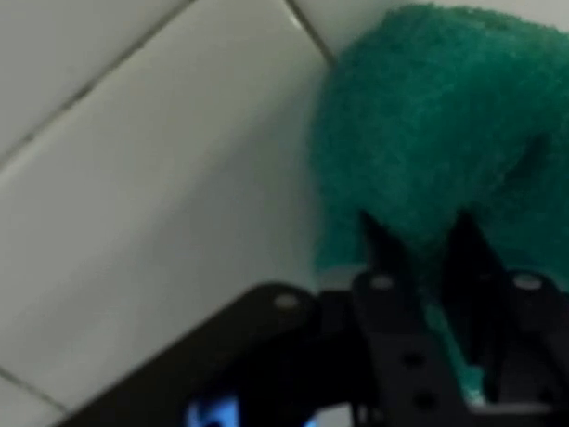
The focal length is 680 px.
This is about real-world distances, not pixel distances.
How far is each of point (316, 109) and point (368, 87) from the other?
2.2 cm

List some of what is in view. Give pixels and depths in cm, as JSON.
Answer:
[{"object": "tiles", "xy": [135, 186], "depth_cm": 16.4}]

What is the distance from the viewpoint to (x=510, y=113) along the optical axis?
0.483ft

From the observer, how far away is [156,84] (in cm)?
15.4

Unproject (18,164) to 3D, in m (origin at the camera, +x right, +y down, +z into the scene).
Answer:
(-0.059, -0.011, 0.150)

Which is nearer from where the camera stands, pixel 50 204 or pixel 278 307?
pixel 278 307

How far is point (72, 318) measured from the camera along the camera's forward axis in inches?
6.84

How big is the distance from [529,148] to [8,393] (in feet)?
0.465

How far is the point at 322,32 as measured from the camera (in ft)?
0.540

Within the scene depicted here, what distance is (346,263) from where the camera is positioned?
0.168 metres

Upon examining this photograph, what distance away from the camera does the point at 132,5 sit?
0.144 m

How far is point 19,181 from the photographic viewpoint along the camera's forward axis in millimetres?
152

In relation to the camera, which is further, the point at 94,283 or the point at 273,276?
the point at 273,276

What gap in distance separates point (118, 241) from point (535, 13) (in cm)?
12.9

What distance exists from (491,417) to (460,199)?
0.066 meters

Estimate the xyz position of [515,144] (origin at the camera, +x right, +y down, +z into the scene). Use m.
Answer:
(0.052, -0.016, 0.152)

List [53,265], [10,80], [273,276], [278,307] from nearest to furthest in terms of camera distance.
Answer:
[278,307]
[10,80]
[53,265]
[273,276]

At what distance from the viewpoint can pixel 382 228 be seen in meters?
0.154
